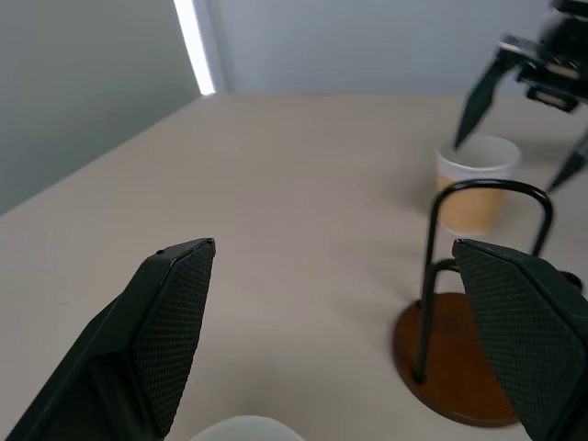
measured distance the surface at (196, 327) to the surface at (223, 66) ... 101.0 centimetres.
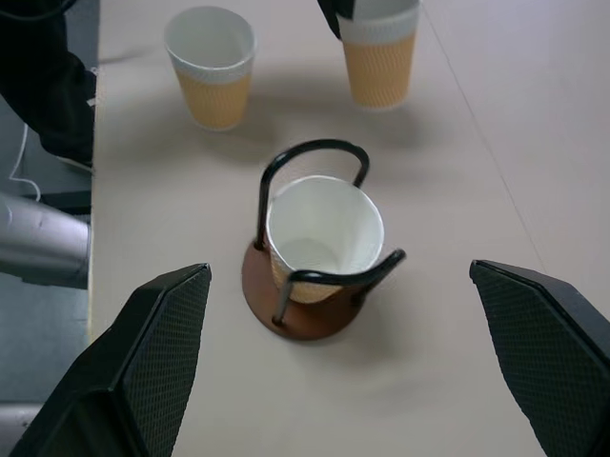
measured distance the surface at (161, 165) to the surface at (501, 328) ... 31.9 centimetres.
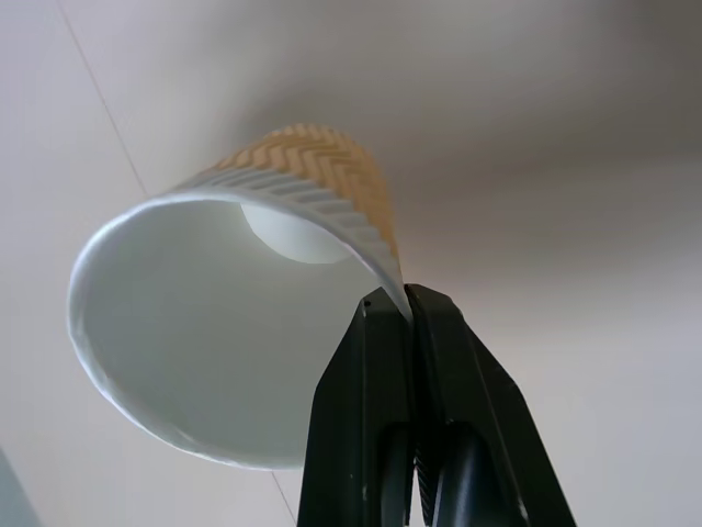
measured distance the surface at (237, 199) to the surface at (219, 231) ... 7.7 centimetres.
